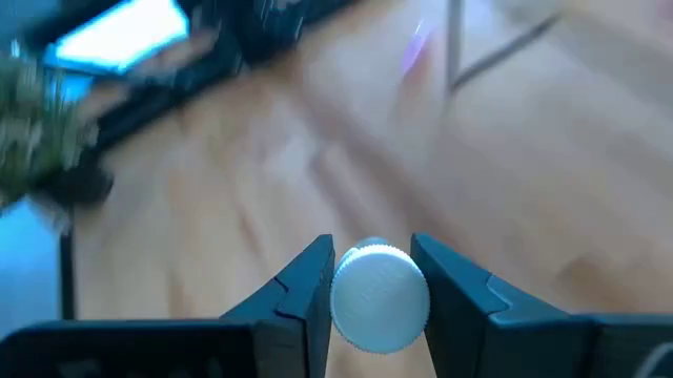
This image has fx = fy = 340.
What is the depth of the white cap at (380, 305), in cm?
8.5
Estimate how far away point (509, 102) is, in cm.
38.5
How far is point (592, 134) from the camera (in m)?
0.342
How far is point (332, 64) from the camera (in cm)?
48.7
